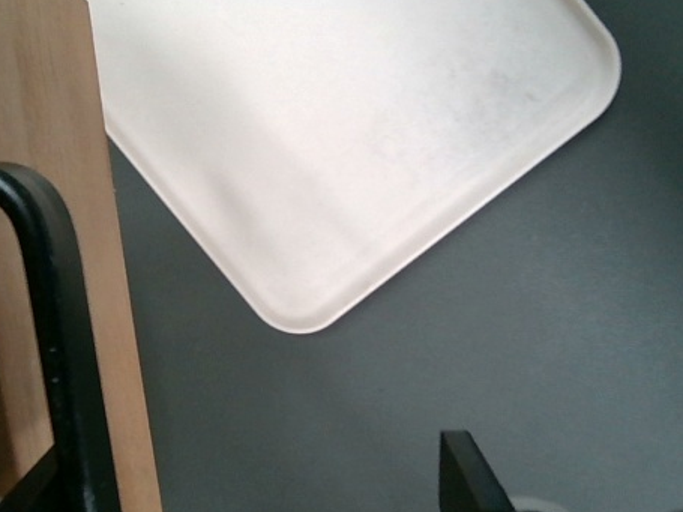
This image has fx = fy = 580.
From the camera's point of view, is the handle @ (59, 335) more than 20 centimeters away? Write 1 for yes and 0 for no.
Answer: 0
The spot at (314, 433): less than 59 centimeters from camera? Write 1 for yes and 0 for no.
Answer: 1
Estimate how far from the lens the spot at (488, 215) is.
Answer: 37 centimeters
Guess how far the spot at (147, 286) is from the lens.
Answer: 39 centimeters
Determine whether the spot at (32, 500) or the spot at (141, 325) is closer to the camera.
Answer: the spot at (32, 500)
